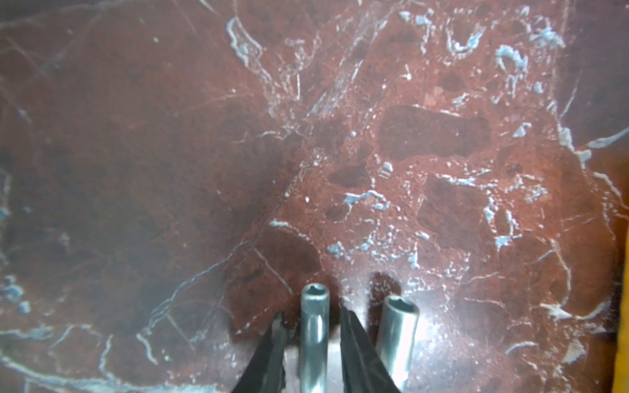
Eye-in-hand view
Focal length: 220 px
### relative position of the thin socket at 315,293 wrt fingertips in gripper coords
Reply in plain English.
The end effector reaches the thin socket at 315,293 with its fingertips after moving 0.1 cm right, 1.4 cm up and 0.1 cm forward.

